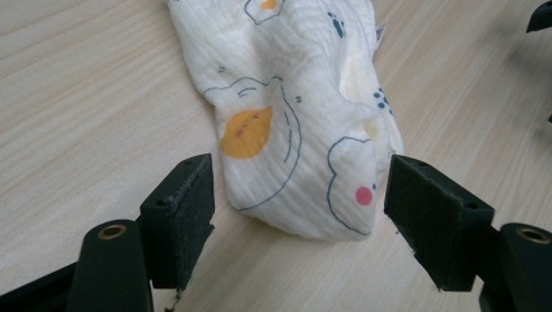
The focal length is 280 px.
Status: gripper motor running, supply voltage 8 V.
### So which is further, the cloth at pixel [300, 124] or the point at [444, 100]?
point at [444, 100]

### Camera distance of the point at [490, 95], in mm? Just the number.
225

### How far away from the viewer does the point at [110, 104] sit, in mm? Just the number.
157

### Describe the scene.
A crumpled white cloth with cartoon drawings in blue outline, orange and pink lies on a pale wood-grain surface. Two black gripper fingers reach in from the lower left and right, on either side of the cloth.

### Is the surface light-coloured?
Yes, the surface is a light wood-like colour.

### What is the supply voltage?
The supply voltage is 8 V.

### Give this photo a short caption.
Gripper over a patterned white cloth

